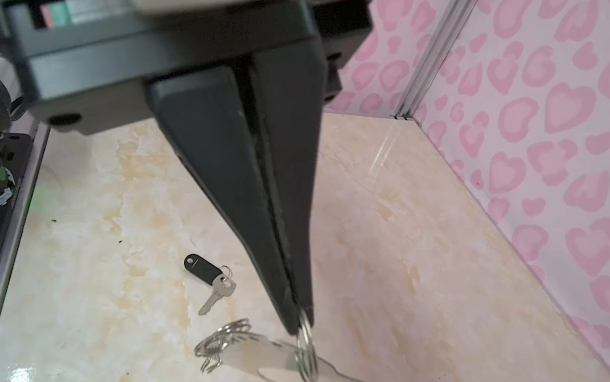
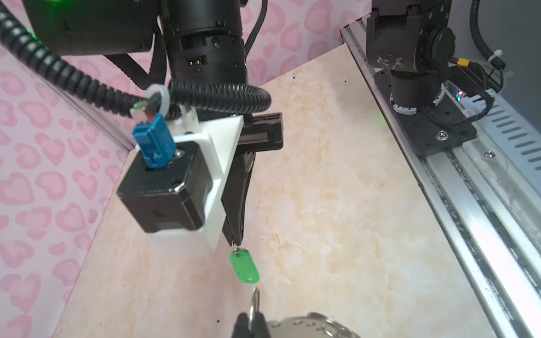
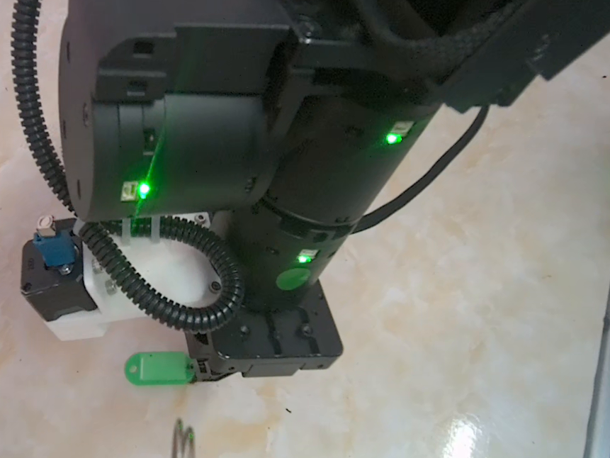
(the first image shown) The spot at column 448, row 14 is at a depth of seventy-four centimetres.
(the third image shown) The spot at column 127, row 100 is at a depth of twelve centimetres.
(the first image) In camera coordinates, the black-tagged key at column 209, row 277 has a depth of thirty-seven centimetres.
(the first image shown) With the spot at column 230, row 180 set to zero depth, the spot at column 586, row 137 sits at forty-four centimetres.
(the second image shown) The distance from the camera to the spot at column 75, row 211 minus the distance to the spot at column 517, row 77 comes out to twenty-three centimetres.
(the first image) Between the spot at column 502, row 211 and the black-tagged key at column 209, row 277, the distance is fifty-five centimetres.
